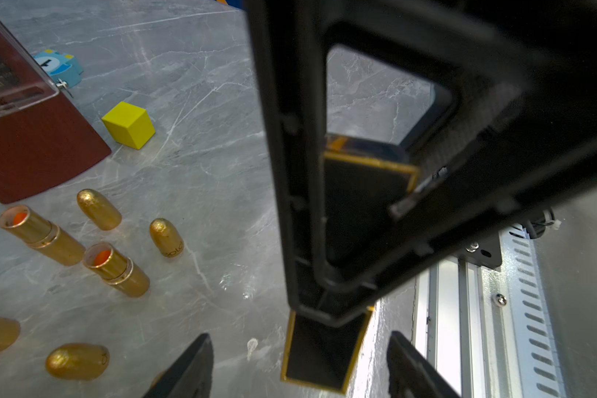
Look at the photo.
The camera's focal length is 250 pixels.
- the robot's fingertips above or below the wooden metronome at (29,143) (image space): below
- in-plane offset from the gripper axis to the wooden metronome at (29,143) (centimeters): 22.3 left and 3.9 up
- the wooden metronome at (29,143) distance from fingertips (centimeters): 26.6
